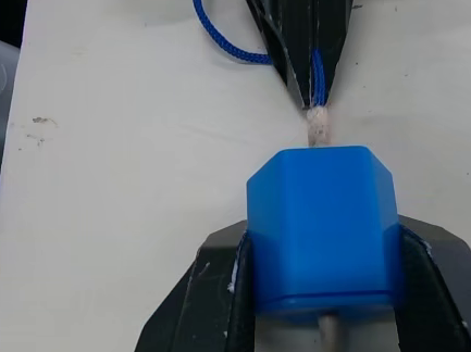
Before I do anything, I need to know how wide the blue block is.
0.030 m
